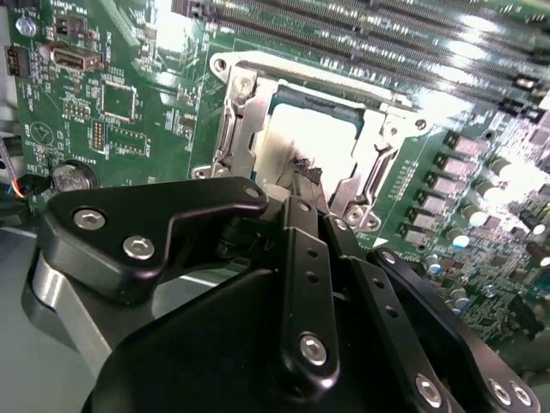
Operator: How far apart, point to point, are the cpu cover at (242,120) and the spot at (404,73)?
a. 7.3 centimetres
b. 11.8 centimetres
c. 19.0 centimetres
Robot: a
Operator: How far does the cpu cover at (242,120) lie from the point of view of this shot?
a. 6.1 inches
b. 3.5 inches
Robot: a
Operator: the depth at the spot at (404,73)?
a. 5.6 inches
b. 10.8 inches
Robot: a
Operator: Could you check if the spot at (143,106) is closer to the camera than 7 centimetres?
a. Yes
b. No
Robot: b
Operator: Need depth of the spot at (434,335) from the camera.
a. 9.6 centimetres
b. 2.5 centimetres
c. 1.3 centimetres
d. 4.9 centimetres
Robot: a
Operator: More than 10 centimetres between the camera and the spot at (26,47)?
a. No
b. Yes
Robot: b
